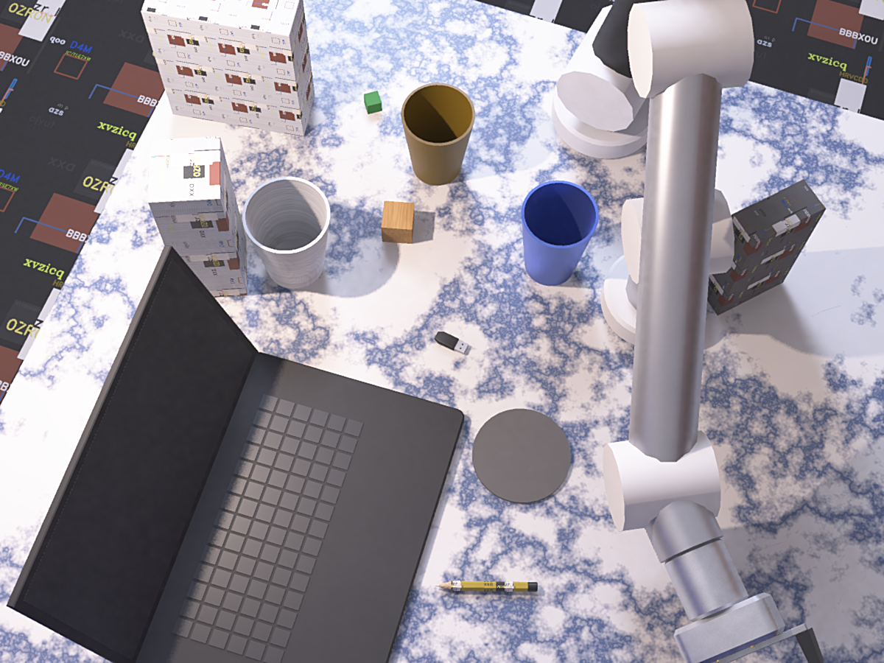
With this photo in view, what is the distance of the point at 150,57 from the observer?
2.55m

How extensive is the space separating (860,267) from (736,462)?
0.929 feet

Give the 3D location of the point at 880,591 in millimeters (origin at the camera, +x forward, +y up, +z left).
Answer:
(1322, -263, -445)

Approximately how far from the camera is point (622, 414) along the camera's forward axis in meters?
1.39

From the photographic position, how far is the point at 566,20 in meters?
2.60

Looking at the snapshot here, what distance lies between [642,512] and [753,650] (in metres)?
0.16

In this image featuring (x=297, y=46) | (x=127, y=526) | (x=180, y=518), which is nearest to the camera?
(x=127, y=526)

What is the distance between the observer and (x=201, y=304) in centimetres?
128.3

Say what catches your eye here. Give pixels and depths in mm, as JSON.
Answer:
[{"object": "laptop", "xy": [235, 500], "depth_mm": 1334}, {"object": "pencil", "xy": [490, 586], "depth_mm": 1307}]

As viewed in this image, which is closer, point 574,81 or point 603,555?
point 603,555

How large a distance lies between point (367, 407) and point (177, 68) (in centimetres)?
43.5

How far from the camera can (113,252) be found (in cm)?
146.2

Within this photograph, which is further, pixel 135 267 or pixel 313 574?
pixel 135 267

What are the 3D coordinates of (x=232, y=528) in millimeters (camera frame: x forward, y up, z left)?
(1322, -200, 213)

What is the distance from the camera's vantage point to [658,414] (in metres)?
1.20

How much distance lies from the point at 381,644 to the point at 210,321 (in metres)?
0.36

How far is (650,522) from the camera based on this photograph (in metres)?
1.21

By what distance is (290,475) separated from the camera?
1.35 m
